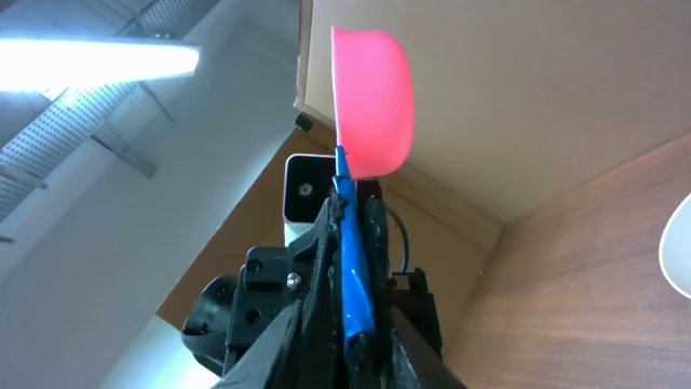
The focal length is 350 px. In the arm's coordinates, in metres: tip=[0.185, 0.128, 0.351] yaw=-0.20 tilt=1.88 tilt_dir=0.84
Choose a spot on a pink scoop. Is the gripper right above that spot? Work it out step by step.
Pink scoop: at (373, 84)
Where the gripper would land: below the image
Error right in the image ~ 0.078 m
Error up in the image ~ 0.031 m
Image right, in the arm's axes = (cos(yaw), sin(yaw)) = (cos(-0.20), sin(-0.20)) = (0.980, -0.199)
Image up, in the arm's axes = (-sin(yaw), cos(yaw)) = (0.199, 0.980)
Move = error right * image right + error up * image up = 0.078 * (0.980, -0.199) + 0.031 * (0.199, 0.980) = (0.083, 0.015) m
New position = tip + move = (0.185, 0.128) + (0.083, 0.015) = (0.268, 0.143) m
Distance to move = sqrt(0.083**2 + 0.015**2) = 0.084 m
Lined up (within 0.02 m)? 0.084 >= 0.02, so no
